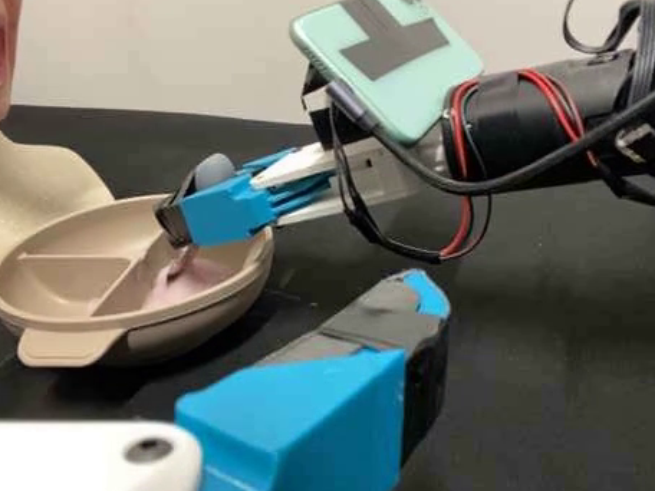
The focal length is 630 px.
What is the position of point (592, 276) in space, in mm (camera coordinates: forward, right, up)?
(379, 159, -18)

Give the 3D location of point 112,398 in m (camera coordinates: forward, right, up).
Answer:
(0.320, -0.107, -0.076)

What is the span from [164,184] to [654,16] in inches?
15.65

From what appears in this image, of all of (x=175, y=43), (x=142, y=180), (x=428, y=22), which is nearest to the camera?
(x=428, y=22)

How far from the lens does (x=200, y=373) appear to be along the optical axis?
12.99 inches

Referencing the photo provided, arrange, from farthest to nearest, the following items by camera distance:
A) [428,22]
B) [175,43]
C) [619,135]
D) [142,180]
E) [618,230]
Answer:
[175,43], [142,180], [618,230], [428,22], [619,135]

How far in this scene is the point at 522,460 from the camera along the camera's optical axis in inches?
10.69

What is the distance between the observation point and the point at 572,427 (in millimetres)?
284

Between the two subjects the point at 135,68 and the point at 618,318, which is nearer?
the point at 618,318

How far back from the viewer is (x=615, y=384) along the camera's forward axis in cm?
30.4

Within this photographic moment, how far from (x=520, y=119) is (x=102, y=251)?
273 millimetres

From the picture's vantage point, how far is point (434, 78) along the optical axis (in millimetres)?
295

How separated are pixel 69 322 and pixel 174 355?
5.5 centimetres

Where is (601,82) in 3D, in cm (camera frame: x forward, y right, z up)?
(25.8, 11.3, 6.8)

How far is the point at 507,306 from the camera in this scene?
35.9 centimetres

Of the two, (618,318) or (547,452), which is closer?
(547,452)

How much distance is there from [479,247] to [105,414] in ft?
0.806

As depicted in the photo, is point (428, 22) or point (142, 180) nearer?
point (428, 22)

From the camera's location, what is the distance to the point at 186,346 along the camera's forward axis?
0.325 metres

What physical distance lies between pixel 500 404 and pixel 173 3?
574 millimetres

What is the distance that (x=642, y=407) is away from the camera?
0.956 feet

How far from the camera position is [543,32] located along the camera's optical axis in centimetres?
57.0

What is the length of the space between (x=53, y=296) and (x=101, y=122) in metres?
0.371
